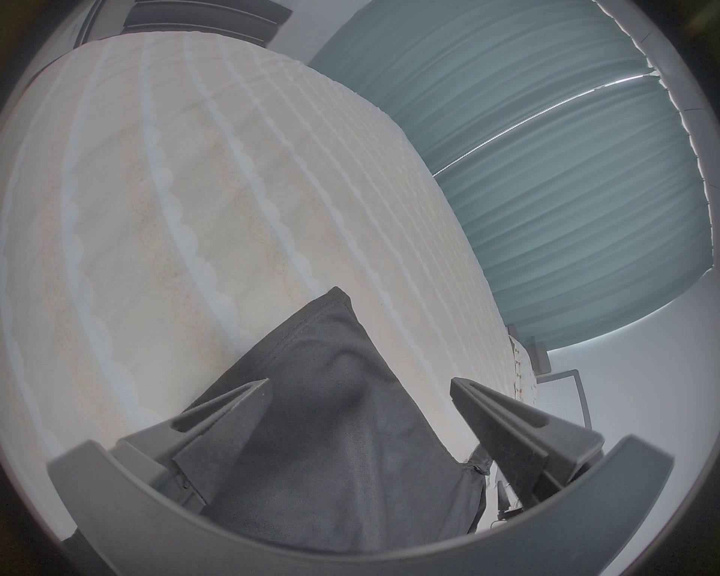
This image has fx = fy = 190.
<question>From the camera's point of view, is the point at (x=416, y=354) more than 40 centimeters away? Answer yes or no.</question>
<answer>no</answer>
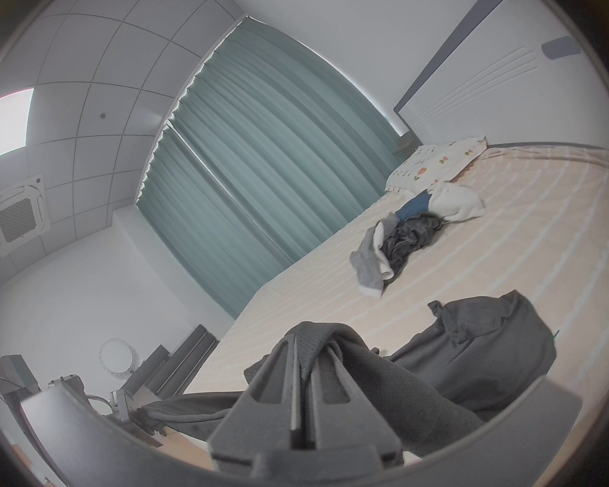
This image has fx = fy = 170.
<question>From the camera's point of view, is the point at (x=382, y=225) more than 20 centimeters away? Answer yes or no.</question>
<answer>yes</answer>
